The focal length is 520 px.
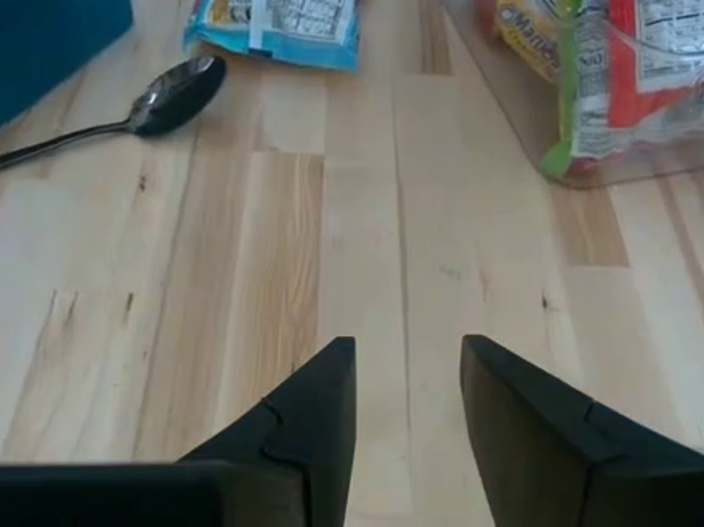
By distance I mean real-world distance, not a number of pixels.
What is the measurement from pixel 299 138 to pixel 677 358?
24.9 centimetres

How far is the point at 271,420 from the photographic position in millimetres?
68

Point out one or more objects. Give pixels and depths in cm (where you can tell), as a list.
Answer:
- clear container (655, 74)
- light-blue food packet (278, 18): 33.5 cm

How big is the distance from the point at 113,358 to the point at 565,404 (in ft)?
0.75

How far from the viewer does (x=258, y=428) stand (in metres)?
0.07

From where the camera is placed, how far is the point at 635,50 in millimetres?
251

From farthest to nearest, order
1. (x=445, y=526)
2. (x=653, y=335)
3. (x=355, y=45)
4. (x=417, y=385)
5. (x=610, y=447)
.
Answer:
(x=355, y=45)
(x=653, y=335)
(x=417, y=385)
(x=445, y=526)
(x=610, y=447)

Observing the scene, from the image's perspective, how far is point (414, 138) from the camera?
1.094 feet

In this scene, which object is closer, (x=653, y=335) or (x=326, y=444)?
(x=326, y=444)

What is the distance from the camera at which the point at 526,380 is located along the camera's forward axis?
0.08m

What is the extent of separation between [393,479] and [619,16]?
251 mm

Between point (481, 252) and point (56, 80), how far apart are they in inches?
11.20

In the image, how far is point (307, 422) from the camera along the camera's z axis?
0.221ft

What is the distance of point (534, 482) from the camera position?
0.07 m

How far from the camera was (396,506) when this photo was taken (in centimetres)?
22.2

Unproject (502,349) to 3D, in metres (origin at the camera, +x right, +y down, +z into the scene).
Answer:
(0.028, 0.016, 0.096)

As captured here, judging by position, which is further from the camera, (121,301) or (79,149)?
(79,149)

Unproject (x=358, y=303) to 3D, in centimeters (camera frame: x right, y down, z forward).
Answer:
(0.3, 2.1, 27.1)
